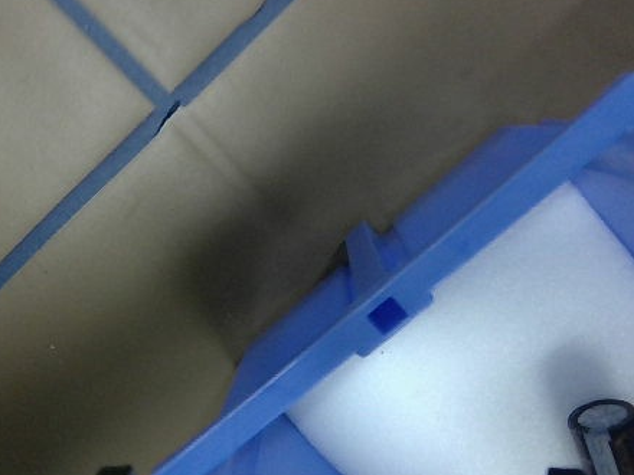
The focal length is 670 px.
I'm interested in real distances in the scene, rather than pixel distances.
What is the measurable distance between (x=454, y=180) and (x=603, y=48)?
0.092 m

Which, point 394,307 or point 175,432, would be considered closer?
point 394,307

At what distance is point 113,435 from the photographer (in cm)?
36.1

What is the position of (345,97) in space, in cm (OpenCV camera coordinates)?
(1.3, -6.8, 32.9)

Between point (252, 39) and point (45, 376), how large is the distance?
0.693ft

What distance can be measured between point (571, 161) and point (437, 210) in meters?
0.102

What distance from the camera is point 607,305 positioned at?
318mm

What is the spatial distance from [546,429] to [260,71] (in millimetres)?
223

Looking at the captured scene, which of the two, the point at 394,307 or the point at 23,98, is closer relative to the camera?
the point at 394,307

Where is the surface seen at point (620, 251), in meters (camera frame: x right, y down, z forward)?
(0.138, 0.007, 0.313)

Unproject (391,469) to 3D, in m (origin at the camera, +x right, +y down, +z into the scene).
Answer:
(0.037, 0.117, 0.332)

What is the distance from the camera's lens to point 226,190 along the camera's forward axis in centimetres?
33.7

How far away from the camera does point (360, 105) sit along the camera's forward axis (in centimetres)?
32.9

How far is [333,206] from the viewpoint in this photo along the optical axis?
1.108 feet

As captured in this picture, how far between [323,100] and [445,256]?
0.487 ft

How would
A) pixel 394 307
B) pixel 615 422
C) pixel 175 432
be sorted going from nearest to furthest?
pixel 394 307, pixel 615 422, pixel 175 432

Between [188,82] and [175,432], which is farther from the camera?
[175,432]

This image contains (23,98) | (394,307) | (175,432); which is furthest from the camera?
(175,432)

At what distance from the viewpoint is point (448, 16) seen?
1.056 feet

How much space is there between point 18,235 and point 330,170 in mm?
168

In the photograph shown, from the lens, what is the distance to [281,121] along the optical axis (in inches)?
13.03

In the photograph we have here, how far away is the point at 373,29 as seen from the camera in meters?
0.323

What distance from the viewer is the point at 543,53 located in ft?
1.062
